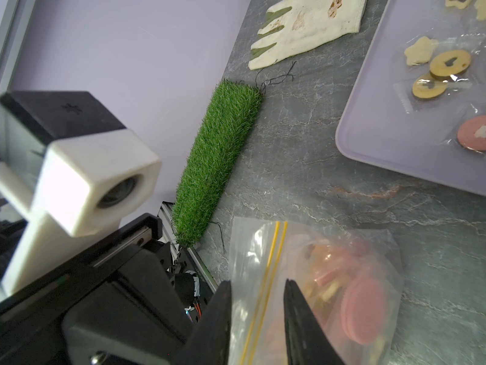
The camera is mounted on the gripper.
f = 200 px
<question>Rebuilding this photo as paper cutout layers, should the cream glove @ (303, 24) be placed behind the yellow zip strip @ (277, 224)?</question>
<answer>Yes</answer>
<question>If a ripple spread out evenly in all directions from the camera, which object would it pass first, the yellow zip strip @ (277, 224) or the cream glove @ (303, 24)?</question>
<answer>The yellow zip strip</answer>
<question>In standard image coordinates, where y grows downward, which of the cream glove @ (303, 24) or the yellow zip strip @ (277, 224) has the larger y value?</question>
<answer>The yellow zip strip</answer>
